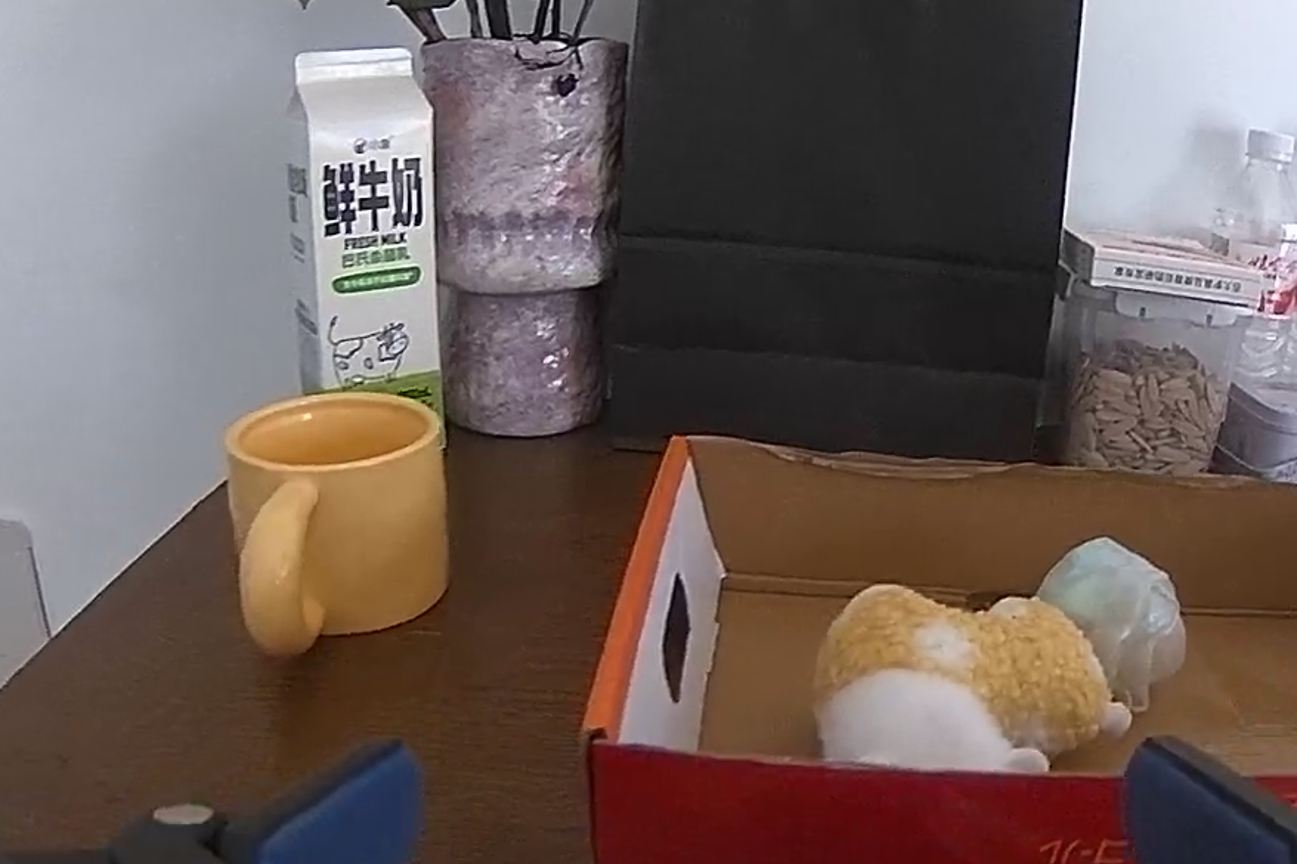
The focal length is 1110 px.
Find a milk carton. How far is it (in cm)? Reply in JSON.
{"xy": [365, 126], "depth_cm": 53.9}
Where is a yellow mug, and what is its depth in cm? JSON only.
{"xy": [340, 525], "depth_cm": 40.7}
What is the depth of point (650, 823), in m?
0.266
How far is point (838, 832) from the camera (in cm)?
26.5
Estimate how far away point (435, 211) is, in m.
0.601
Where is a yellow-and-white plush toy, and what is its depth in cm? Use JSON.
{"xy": [915, 686], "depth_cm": 33.0}
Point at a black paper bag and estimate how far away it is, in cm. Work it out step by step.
Position in the image: (850, 118)
Opposite edges: (630, 92), (1070, 133)
Size in pixels = sqrt((1070 - 630)^2 + (133 - 92)^2) = 442 px
Actual size: about 24.7 cm
Distance = focal length * actual size / size in pixels = 1110 * 24.7 / 442 = 62.0 cm
